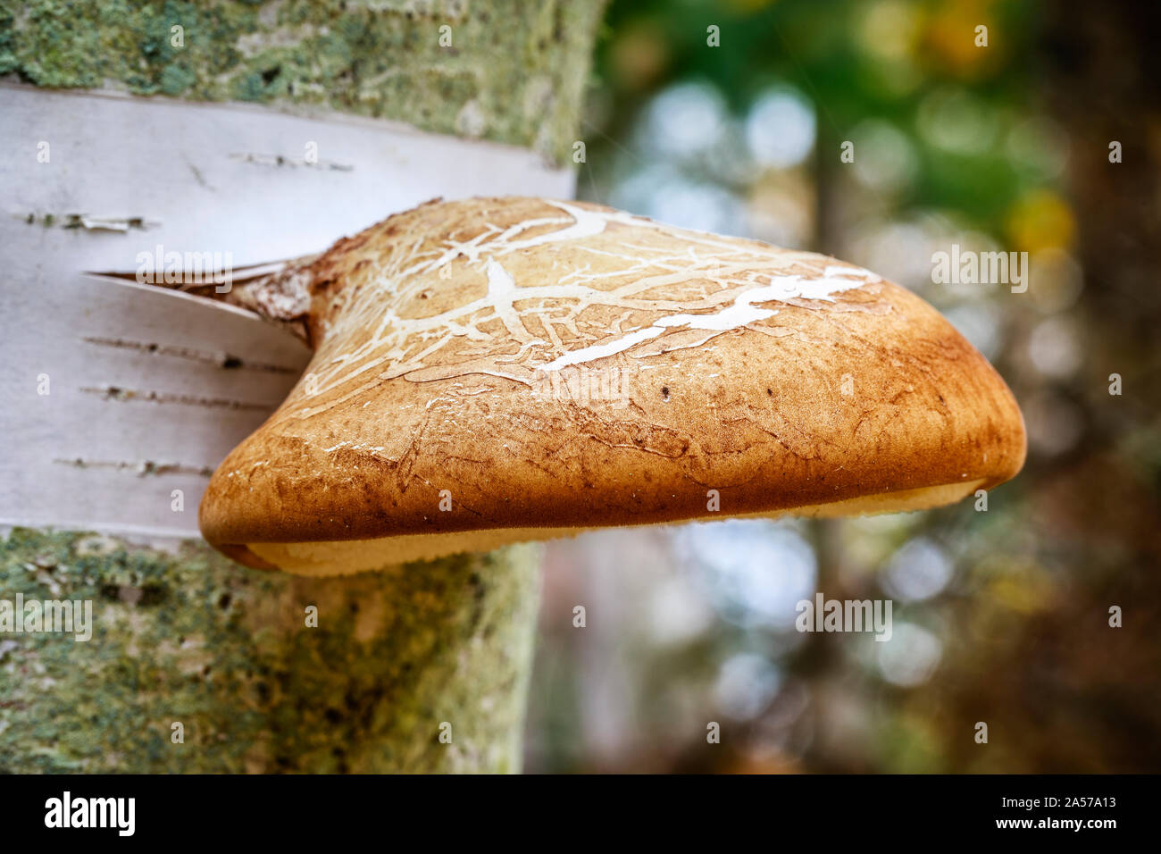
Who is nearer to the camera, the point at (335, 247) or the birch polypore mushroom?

birch polypore mushroom

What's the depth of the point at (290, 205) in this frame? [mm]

272

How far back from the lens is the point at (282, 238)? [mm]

271

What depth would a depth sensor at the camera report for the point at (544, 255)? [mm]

243

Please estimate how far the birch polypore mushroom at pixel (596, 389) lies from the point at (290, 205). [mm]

102

